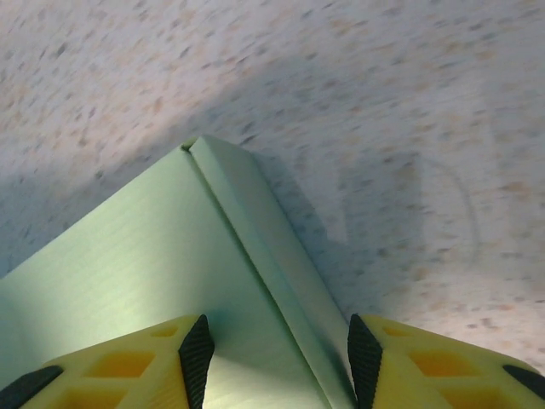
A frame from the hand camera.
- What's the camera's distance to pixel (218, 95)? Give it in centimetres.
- 13.2 cm
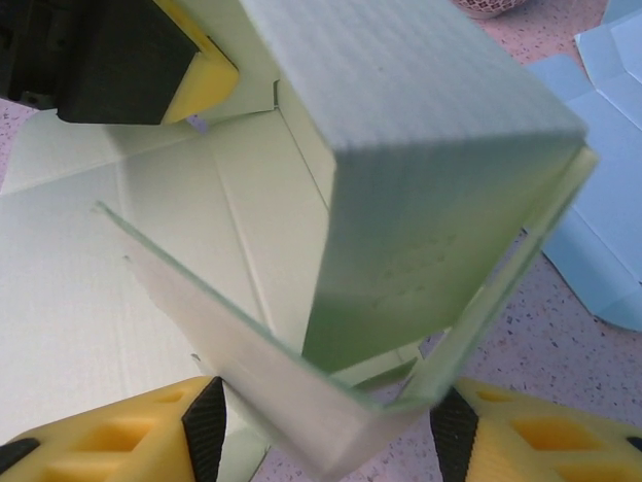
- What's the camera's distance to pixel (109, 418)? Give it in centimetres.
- 7.0 cm
